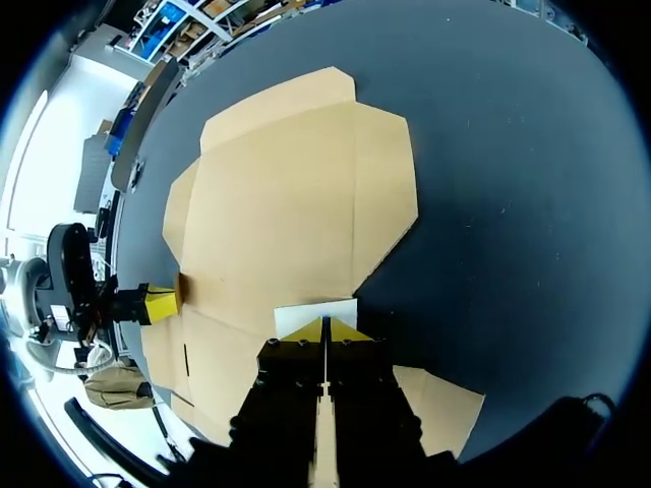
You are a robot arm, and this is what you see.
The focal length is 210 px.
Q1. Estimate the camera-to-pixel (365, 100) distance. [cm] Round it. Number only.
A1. 13

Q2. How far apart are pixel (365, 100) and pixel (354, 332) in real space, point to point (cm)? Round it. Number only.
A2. 15

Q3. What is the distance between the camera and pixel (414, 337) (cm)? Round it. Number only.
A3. 10

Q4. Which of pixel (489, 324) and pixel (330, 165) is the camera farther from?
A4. pixel (330, 165)

